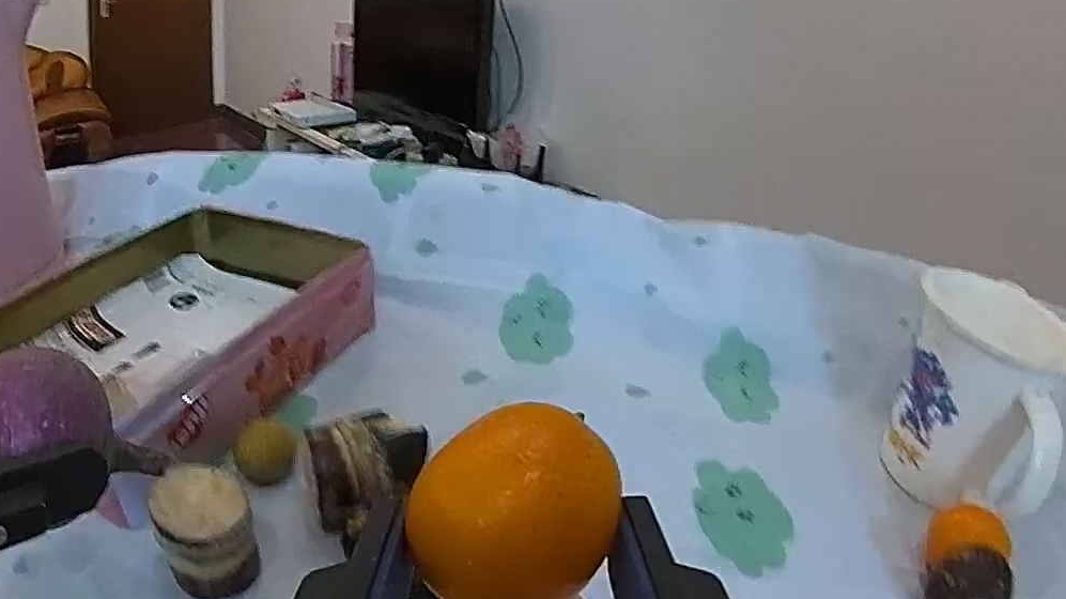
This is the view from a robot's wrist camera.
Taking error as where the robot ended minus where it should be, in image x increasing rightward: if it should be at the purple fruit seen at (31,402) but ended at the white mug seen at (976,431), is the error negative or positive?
Positive
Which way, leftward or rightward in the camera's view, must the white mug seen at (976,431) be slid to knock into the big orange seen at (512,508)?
Leftward
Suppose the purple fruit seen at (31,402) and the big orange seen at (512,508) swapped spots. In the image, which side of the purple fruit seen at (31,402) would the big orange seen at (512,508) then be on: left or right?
Left
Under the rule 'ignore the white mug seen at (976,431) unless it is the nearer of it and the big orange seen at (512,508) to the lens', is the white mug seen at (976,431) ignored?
Yes
